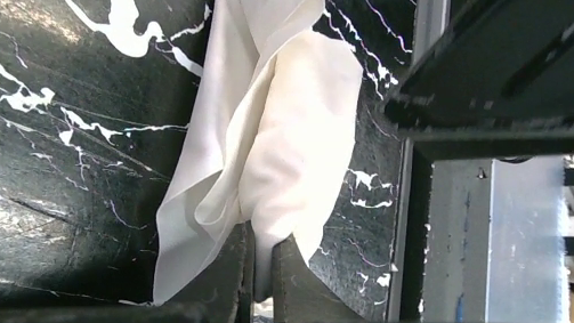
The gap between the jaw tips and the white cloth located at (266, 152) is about 0.03 metres.
